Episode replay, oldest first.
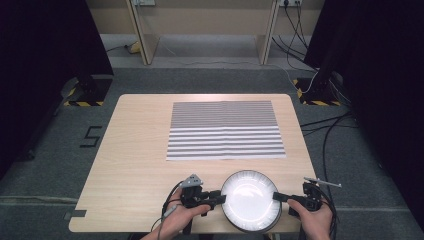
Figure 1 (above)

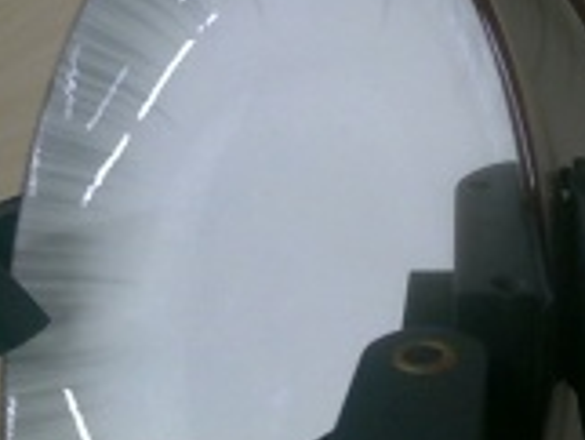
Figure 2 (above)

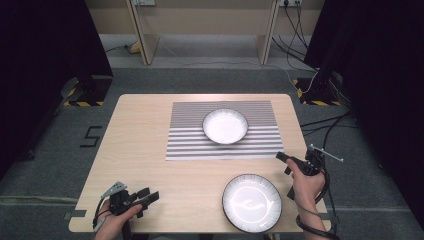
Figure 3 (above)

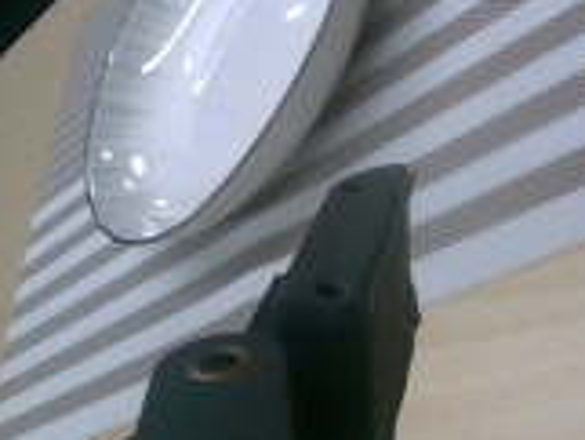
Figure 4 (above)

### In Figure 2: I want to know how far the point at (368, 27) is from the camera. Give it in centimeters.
18

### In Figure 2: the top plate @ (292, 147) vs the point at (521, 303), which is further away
top plate @ (292, 147)

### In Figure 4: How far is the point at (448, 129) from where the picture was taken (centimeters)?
24

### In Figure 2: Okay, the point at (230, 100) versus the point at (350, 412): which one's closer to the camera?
point at (350, 412)

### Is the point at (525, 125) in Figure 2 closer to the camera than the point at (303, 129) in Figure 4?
yes

